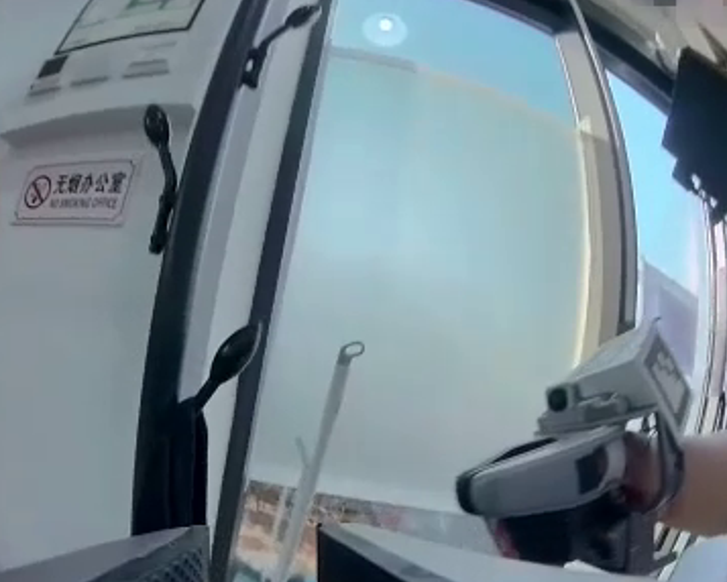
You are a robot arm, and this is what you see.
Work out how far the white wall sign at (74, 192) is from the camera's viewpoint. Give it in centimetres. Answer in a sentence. Relative to the camera, the white wall sign at (74, 192) sits at a depth of 38.0 centimetres.
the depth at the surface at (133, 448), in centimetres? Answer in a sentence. The depth of the surface at (133, 448) is 30.1 centimetres.
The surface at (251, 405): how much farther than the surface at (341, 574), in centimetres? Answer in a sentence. The surface at (251, 405) is farther from the camera than the surface at (341, 574) by 51.0 centimetres.
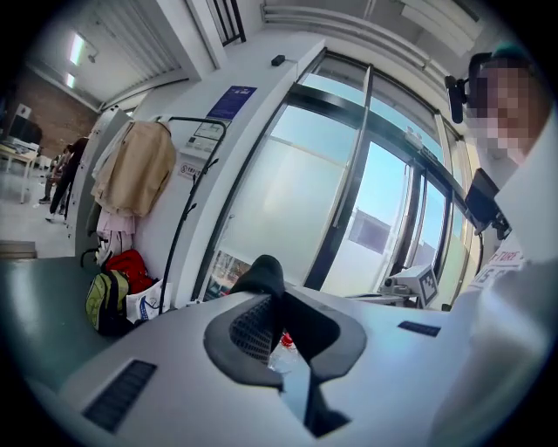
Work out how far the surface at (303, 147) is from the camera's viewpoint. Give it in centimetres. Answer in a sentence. Relative to the camera, the surface at (303, 147) sits at a depth of 126.8 centimetres.
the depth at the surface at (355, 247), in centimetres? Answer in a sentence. The depth of the surface at (355, 247) is 113.8 centimetres.
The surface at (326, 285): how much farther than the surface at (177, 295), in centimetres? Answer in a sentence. The surface at (326, 285) is farther from the camera than the surface at (177, 295) by 28.9 centimetres.
